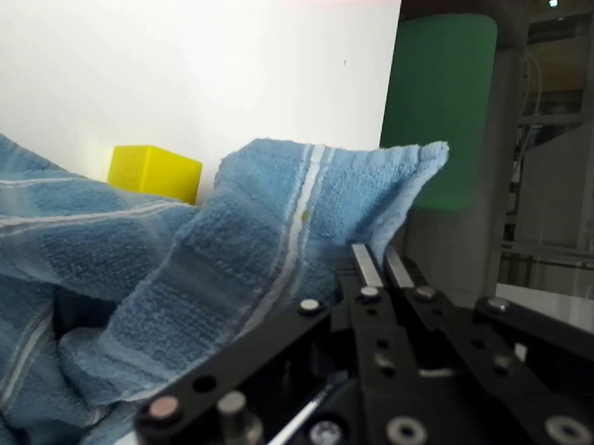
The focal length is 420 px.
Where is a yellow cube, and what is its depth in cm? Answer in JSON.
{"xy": [153, 173], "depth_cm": 29.5}
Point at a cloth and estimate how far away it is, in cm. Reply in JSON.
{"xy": [221, 265], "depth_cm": 17.0}
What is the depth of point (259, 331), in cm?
10.9
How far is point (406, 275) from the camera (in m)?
0.143
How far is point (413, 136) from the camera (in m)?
0.982
